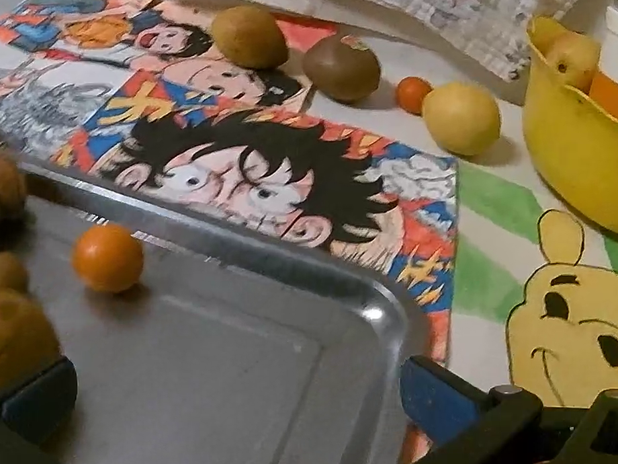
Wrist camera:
The width of the small orange is 3.7 cm.
Between the tan oval fruit at [250, 38] and the small orange, the greater distance from the camera belongs to the tan oval fruit.
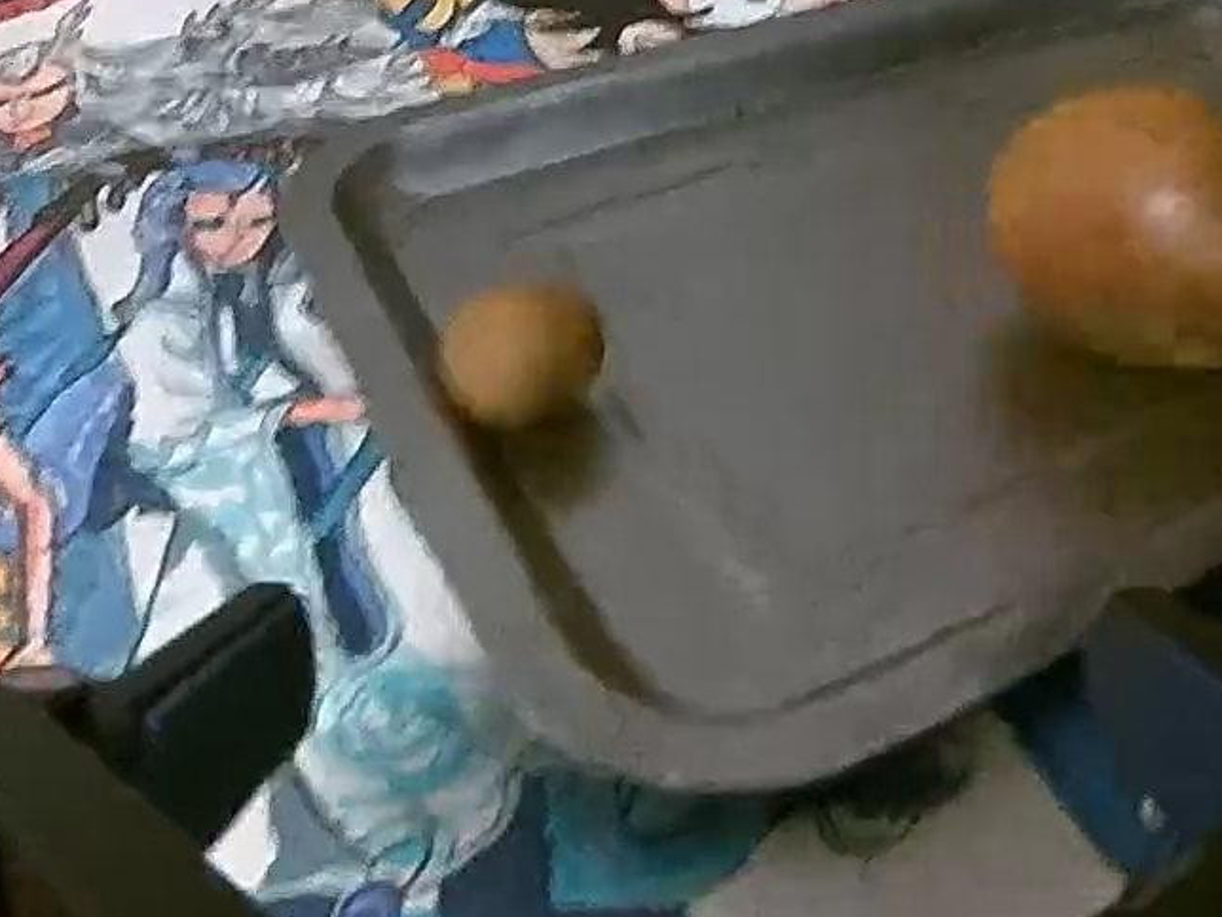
The width of the small brown fruit at [520, 354] is 3.0 cm.
